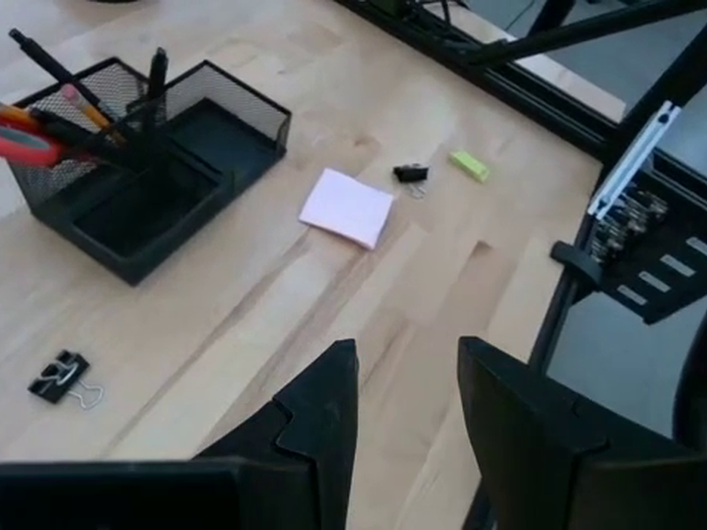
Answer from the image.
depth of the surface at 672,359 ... 1560 millimeters
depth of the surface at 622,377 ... 1473 millimeters
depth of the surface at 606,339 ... 1543 millimeters
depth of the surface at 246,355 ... 364 millimeters
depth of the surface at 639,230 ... 664 millimeters
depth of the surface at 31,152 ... 262 millimeters
